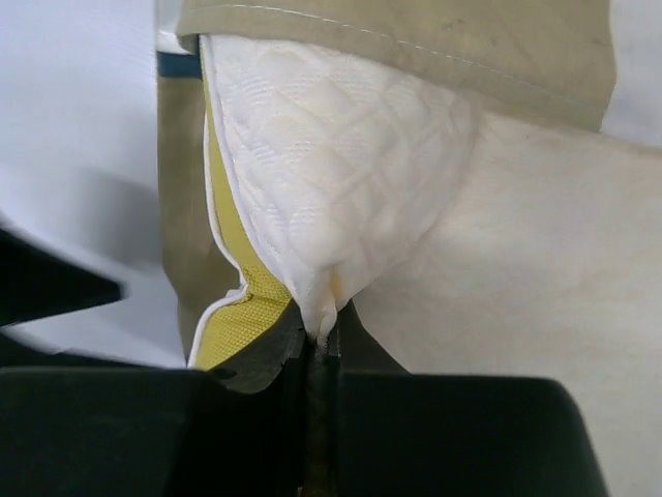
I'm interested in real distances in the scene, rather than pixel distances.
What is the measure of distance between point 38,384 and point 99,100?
29.4cm

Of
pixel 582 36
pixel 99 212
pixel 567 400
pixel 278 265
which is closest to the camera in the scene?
pixel 567 400

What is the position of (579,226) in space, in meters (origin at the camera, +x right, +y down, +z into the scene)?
(0.122, -0.010, 0.205)

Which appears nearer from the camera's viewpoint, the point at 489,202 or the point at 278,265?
the point at 278,265

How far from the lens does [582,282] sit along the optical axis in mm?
210

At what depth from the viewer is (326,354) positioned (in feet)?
0.290

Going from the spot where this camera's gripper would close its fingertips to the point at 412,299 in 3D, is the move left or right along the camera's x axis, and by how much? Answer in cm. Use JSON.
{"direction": "right", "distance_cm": 4.1}

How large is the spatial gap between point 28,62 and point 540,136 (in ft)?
1.063

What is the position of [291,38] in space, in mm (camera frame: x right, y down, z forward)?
(-19, -78, 153)

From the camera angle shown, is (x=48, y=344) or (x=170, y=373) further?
(x=48, y=344)

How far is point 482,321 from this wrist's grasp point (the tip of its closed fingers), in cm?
9.7

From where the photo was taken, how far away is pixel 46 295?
0.246 m

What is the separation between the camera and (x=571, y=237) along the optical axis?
0.205 meters

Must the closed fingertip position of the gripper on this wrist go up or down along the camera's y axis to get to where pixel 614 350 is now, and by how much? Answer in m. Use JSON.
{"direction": "down", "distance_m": 0.038}

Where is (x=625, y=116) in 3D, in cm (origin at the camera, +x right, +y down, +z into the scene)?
(15.7, -7.1, 22.0)

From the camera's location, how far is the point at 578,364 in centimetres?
21.6

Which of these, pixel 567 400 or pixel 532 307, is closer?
pixel 567 400

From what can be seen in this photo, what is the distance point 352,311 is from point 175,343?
0.781 ft

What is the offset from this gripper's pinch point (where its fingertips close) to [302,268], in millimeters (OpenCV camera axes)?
(-6, -12, -23)

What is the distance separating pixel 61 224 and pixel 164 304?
0.096 meters

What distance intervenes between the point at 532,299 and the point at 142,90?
0.879 ft

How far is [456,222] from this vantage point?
0.637 ft

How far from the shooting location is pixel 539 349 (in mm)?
212

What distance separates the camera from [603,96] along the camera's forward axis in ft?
0.642

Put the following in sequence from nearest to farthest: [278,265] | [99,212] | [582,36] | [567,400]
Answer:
[567,400] < [278,265] < [582,36] < [99,212]

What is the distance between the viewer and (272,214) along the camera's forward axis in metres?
0.137
